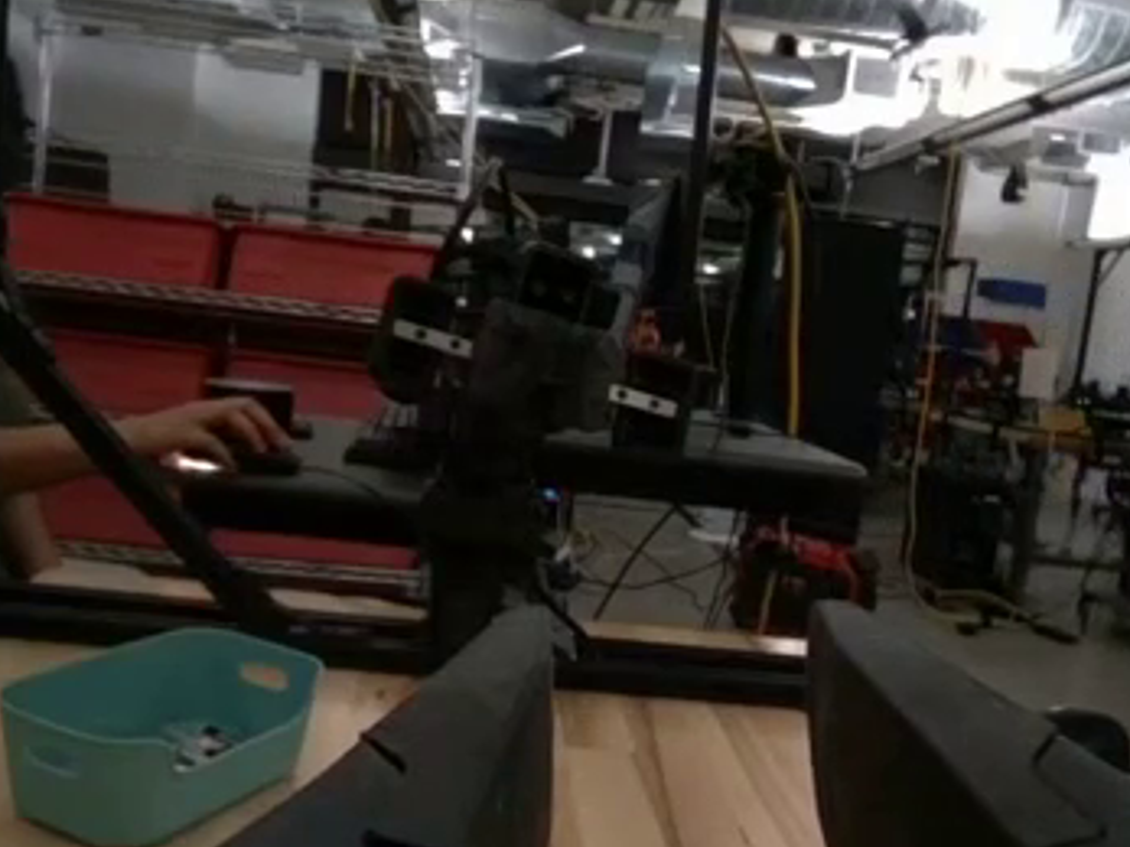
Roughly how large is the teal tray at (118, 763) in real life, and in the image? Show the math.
True size ≈ 15.9 cm
Opposite edges: (9, 788), (315, 686)
Size in the image = √((315 - 9)² + (788 - 686)²) = 323 px
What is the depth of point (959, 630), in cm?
411.7
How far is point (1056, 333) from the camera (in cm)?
491.6
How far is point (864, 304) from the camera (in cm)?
331.6
